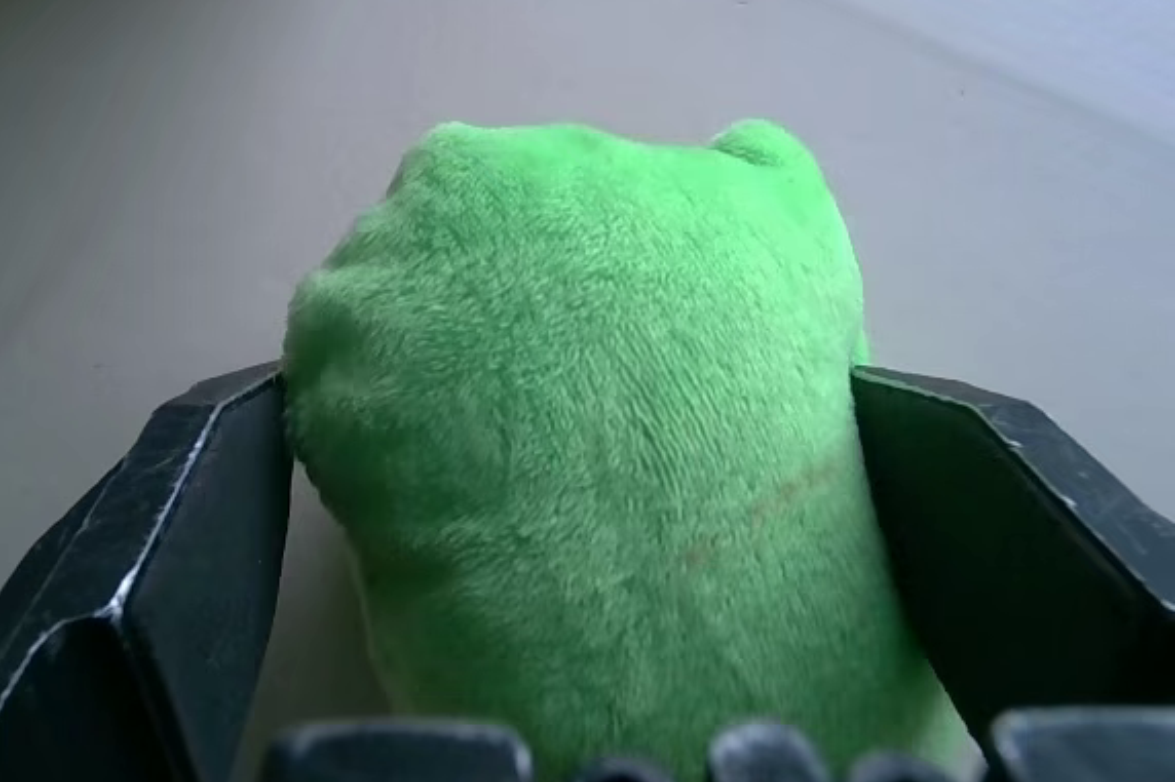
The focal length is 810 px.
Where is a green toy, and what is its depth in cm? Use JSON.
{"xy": [580, 444], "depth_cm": 7.6}
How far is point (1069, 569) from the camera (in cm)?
6.3
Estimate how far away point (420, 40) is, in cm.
16.2
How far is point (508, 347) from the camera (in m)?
0.079
